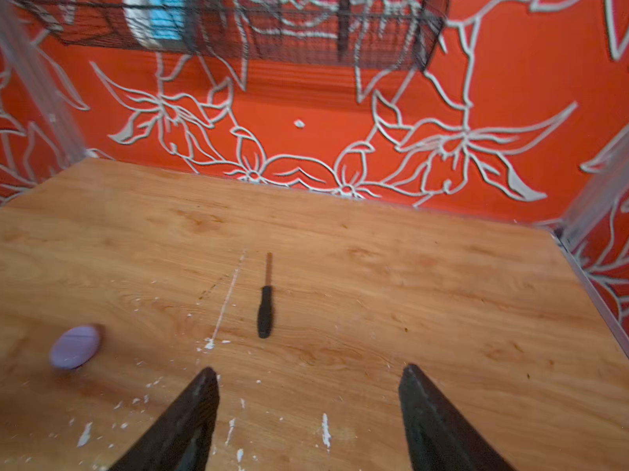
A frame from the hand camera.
**how far the closed lavender case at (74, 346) from gripper fingers
I need it in centimeters. Format: JSON**
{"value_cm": 38.2}

